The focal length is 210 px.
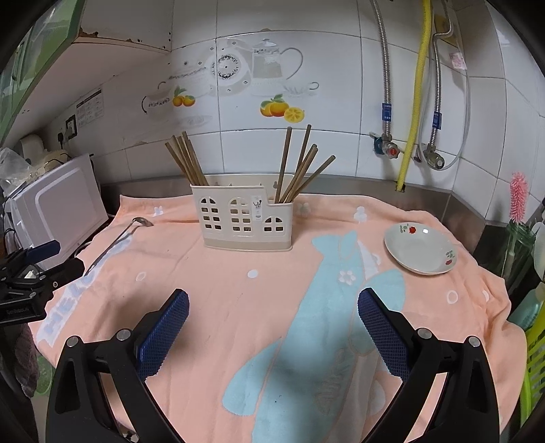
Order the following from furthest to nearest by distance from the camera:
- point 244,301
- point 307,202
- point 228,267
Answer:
point 307,202
point 228,267
point 244,301

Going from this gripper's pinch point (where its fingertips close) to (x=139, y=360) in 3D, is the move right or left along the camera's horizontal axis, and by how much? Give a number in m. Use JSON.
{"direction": "left", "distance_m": 0.050}

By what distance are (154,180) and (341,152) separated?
1.668 feet

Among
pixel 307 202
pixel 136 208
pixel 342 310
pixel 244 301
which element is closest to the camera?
pixel 342 310

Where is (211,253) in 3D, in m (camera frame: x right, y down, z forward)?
(-0.128, 0.045, 0.429)

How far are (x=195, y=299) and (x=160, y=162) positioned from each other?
0.410 metres

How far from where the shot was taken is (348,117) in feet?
1.324

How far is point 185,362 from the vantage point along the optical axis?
0.228 meters

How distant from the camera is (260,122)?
1.434 feet

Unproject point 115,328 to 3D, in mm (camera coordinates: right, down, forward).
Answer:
(-265, 164, 253)

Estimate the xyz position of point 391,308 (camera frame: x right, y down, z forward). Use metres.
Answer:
(0.199, 0.127, 0.291)

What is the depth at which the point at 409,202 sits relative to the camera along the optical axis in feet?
1.520

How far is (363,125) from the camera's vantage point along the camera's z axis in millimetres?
409

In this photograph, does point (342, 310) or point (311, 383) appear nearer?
point (311, 383)

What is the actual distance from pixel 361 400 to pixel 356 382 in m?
0.029

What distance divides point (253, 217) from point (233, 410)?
1.044 ft

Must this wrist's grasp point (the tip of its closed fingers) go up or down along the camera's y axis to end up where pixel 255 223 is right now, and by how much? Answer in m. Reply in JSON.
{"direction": "up", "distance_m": 0.052}

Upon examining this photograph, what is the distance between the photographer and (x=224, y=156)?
1.617ft

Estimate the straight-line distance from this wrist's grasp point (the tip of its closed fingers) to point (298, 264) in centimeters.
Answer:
27.6

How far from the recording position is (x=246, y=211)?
1.256ft

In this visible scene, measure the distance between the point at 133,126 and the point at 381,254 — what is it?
2.402 feet

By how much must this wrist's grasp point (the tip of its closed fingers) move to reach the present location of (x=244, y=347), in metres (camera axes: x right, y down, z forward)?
(-0.039, 0.122, 0.126)

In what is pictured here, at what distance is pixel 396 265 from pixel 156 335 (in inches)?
17.04

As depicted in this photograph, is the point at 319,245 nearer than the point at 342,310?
No

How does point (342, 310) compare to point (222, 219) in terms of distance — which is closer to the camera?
point (342, 310)

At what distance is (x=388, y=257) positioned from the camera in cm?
39.9

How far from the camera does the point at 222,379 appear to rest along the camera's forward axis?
21.2 cm
